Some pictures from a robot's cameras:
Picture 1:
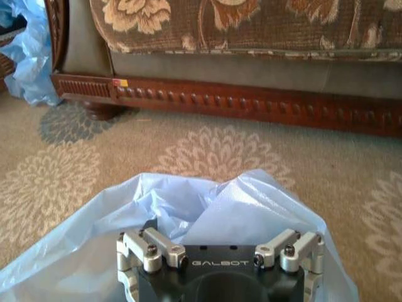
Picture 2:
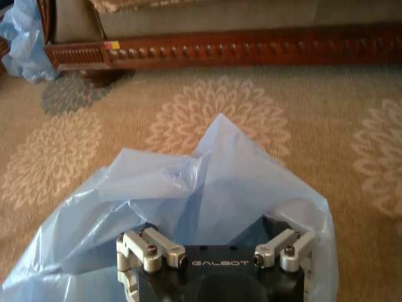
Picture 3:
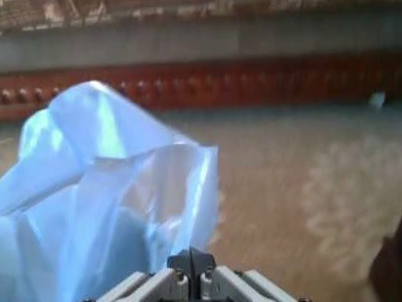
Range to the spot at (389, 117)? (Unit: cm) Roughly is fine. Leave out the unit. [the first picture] 56
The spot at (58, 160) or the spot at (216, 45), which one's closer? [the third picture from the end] spot at (216, 45)
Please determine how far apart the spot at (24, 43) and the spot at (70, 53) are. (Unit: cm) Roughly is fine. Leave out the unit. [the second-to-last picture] 28
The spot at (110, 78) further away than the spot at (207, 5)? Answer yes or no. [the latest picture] Yes
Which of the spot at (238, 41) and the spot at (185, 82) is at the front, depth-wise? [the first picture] spot at (238, 41)
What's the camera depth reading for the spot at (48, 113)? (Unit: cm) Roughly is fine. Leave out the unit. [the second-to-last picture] 82
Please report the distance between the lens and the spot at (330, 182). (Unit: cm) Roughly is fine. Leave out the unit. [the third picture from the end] 60
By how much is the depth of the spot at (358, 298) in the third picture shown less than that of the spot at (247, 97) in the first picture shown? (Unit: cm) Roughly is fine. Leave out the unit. 9
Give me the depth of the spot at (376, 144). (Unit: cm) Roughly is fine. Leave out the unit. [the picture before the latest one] 54
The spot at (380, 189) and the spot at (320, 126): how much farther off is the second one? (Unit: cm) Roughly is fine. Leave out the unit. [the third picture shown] 15
